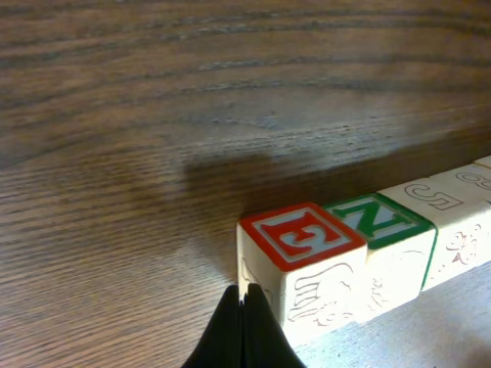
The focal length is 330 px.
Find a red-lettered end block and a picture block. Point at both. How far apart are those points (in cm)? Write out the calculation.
Red-lettered end block: pixel (299, 234), depth: about 10.2 cm
Picture block: pixel (399, 233), depth: about 10.7 cm
Offset across the image: about 3.3 cm
Depth offset = 10.7 - 10.2 = 0.5 cm
Distance = sqrt(offset across the image^2 + depth offset^2) = sqrt(3.3^2 + 0.5^2) = 3.3 cm
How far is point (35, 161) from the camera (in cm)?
7.8
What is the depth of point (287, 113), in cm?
10.3
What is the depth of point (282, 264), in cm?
9.0
